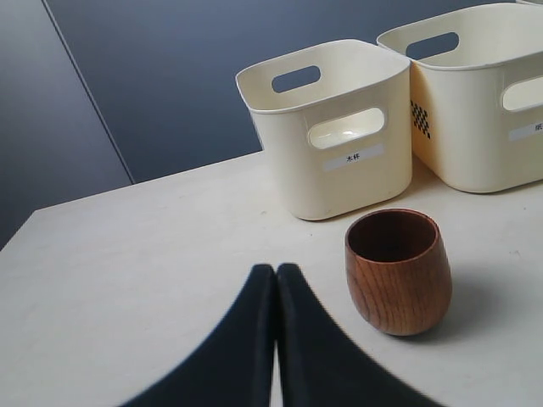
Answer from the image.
please estimate depth for the spot at pixel [114, 42]
(in metres) Number only. 0.95
From where the camera sits, does the spot at pixel [412, 332] lie nearer than the spot at pixel [234, 281]? True or false? true
From the camera's point of view, is the spot at pixel [455, 300] or the spot at pixel [20, 155] farther away? spot at pixel [20, 155]
Less than 2 m from the camera: is that where the spot at pixel [143, 76] is? True or false? true
Give the depth of the spot at pixel [103, 25] relative to the camera. (in metres) Number only. 0.93
